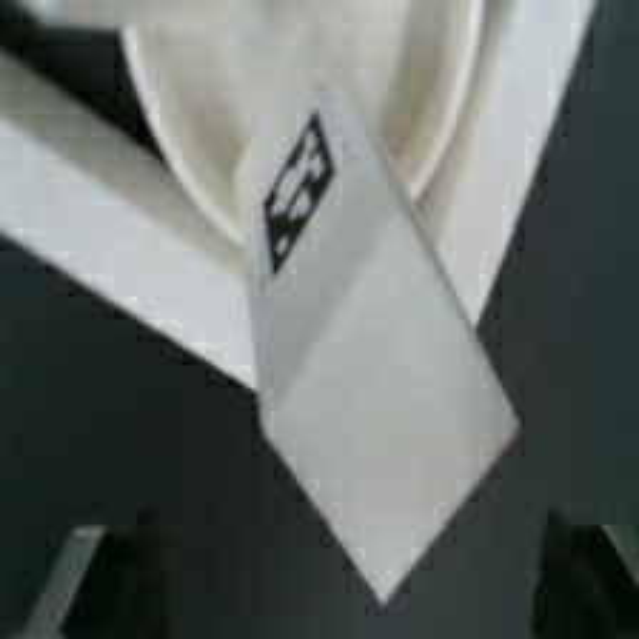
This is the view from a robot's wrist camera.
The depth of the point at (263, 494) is eight inches.
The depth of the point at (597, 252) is seven inches.
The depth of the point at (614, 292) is seven inches.
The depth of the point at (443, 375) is three inches.
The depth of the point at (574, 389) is eight inches.
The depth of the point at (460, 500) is four inches.
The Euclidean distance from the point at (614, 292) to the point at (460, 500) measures five inches.
